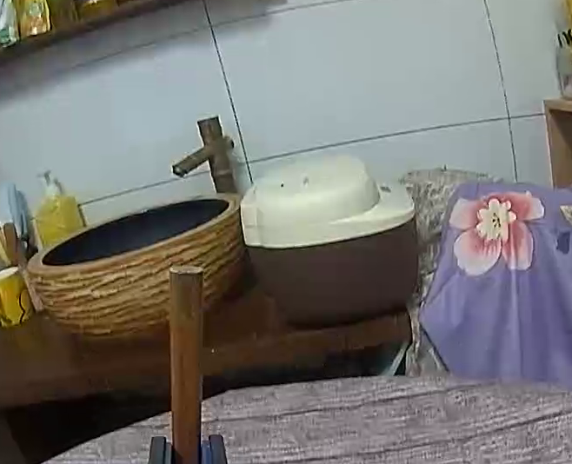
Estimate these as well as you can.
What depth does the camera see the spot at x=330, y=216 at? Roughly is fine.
65 centimetres
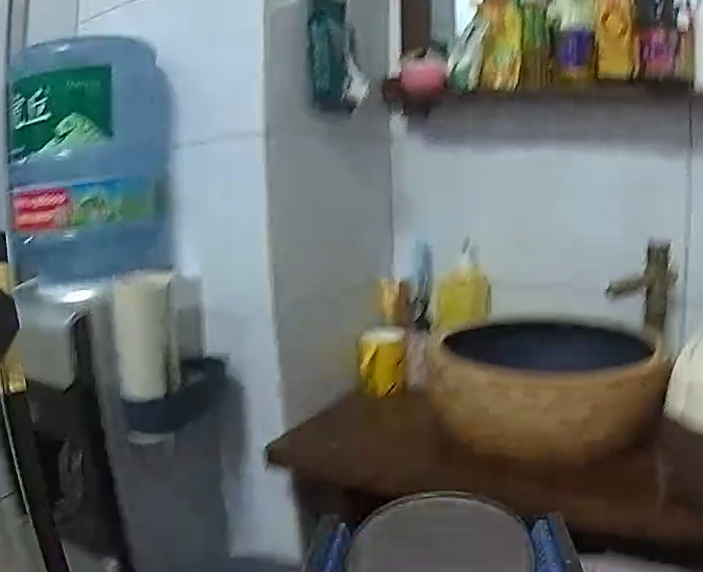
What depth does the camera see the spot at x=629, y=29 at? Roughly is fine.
95 centimetres
